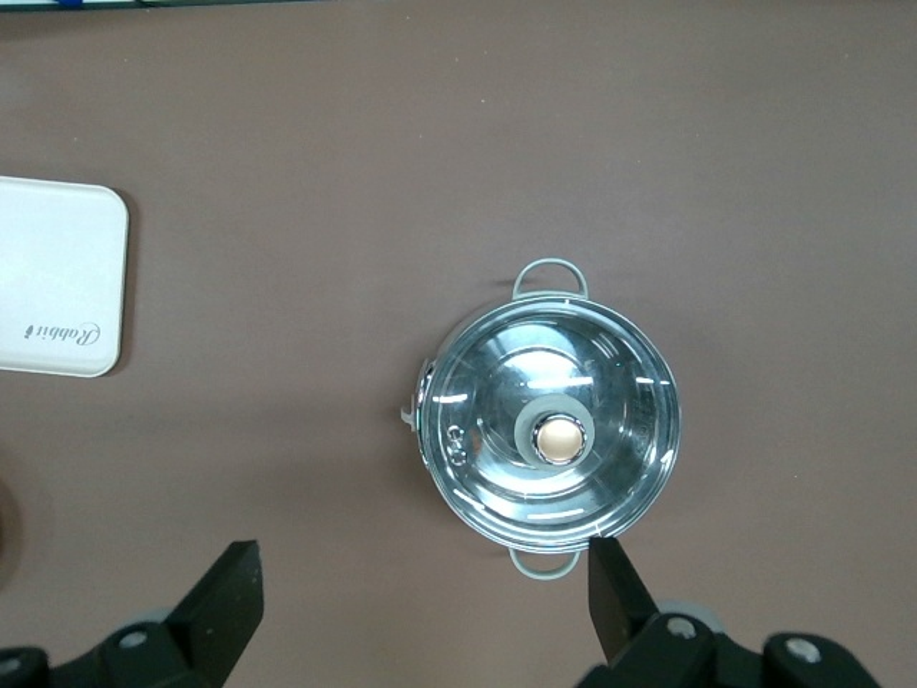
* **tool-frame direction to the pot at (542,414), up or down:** Down.
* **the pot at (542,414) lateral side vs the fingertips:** Right.
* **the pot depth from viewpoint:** 47 centimetres.
